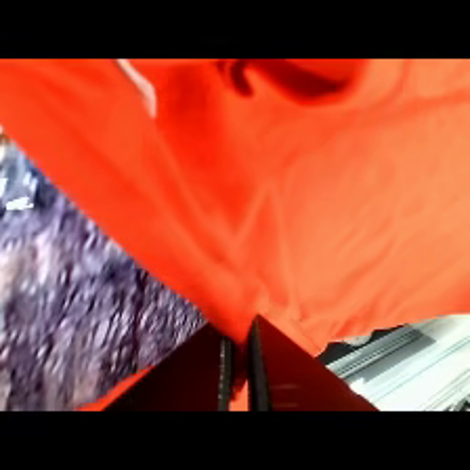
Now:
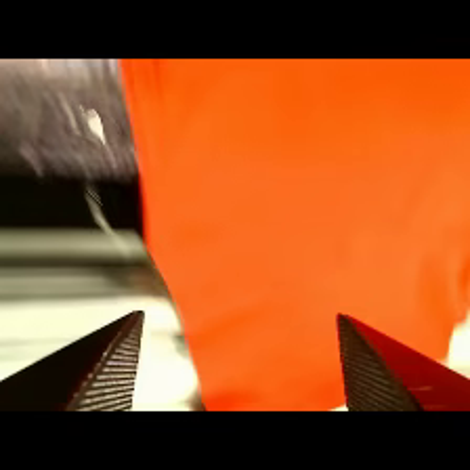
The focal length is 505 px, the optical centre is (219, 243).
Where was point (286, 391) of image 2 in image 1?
out of view
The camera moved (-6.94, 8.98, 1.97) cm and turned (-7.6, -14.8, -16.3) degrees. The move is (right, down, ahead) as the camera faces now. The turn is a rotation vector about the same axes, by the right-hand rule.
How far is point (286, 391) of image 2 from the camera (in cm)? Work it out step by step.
Match in image 1: out of view, so can't triangulate
Depth ≈ 37.6 cm
